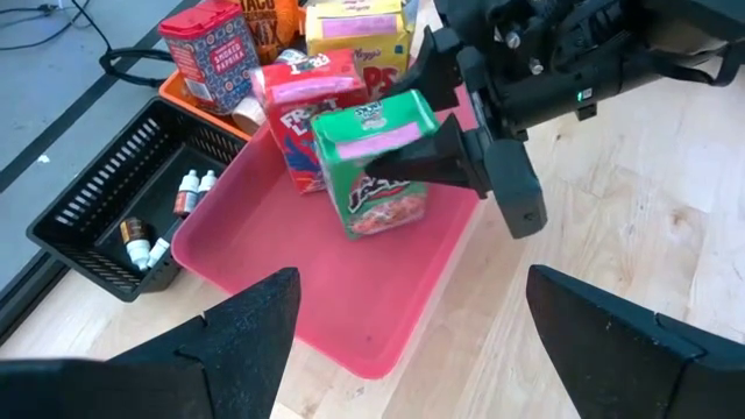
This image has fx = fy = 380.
Query: Should a person facing the camera turn left to look at the pink plastic tray located at x=260, y=228?
Result: no
Query: In a horizontally flipped, selfie-style version of this photo, is the black basket located at x=169, y=143 on the right or left?
Result: right
Query: If the gripper is at the image centre, which way, left or right, must it move in the image to reach the black basket located at x=169, y=143?
Result: left
